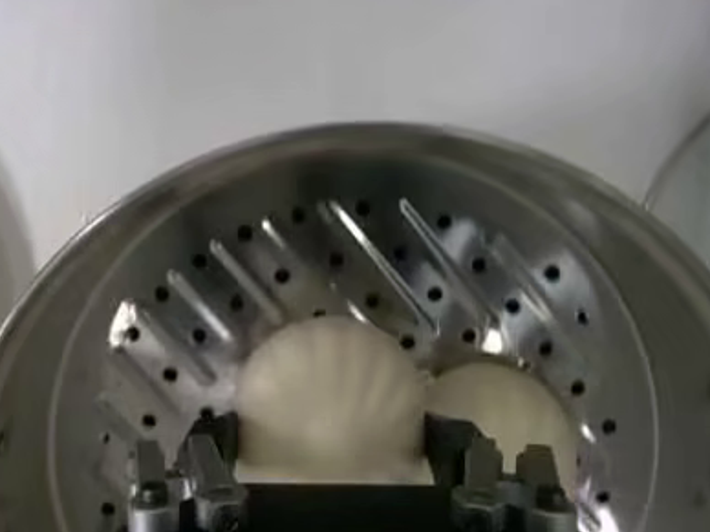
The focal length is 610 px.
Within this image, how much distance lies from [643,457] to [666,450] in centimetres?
1.2

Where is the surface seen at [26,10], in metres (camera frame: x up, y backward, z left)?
(0.166, -0.380, 0.213)

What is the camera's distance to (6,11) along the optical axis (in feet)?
1.242

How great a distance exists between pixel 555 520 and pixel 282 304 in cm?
14.8

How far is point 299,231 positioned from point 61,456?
149 mm

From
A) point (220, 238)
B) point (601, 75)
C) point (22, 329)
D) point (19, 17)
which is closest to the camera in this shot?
point (22, 329)

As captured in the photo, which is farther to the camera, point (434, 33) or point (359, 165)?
point (434, 33)

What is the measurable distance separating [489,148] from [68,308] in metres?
0.169

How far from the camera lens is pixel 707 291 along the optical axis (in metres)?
0.207

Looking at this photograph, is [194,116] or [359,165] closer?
[359,165]

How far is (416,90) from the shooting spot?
41.4 cm

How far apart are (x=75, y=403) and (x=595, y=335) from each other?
0.236 metres

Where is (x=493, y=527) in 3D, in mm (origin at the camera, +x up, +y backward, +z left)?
(-64, -150, -34)

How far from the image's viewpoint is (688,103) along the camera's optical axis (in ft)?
1.424

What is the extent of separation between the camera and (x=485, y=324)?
10.87 inches

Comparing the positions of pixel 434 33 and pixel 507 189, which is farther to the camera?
pixel 434 33

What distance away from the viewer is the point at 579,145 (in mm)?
429

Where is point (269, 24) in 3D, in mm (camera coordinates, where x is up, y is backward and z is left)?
(157, -398, 56)

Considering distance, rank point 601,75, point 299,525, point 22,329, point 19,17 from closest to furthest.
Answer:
point 299,525 < point 22,329 < point 19,17 < point 601,75

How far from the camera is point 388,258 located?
0.882 feet

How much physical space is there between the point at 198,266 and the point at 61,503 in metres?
0.129

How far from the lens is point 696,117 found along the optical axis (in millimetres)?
435

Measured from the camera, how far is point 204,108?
39.8 cm
